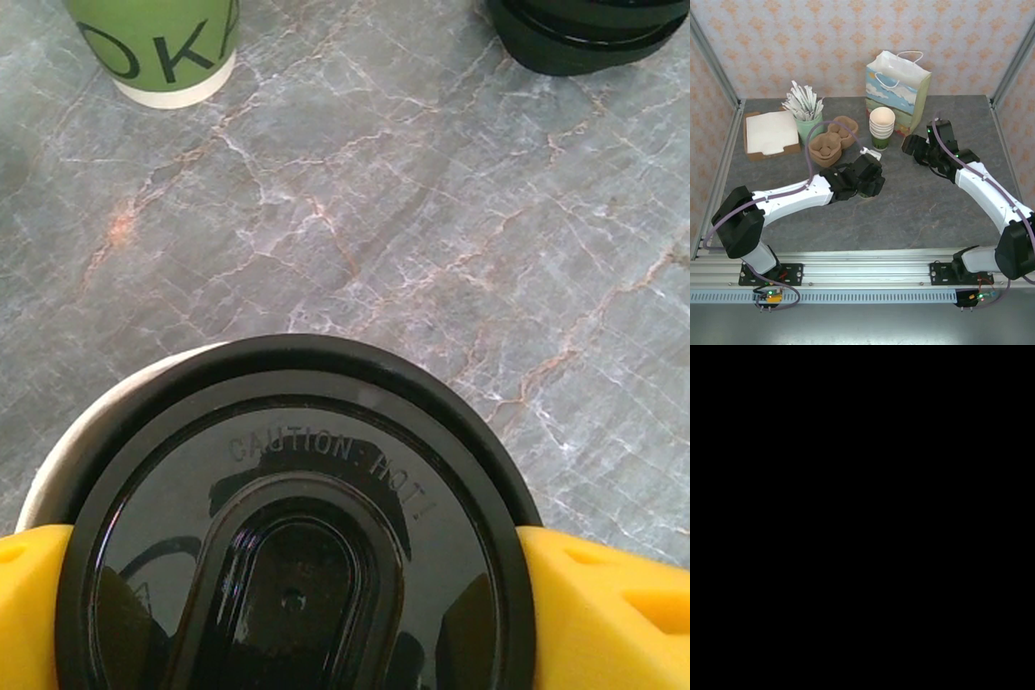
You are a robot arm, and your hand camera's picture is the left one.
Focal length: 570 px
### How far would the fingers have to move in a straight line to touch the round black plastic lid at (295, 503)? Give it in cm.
roughly 1.4 centimeters

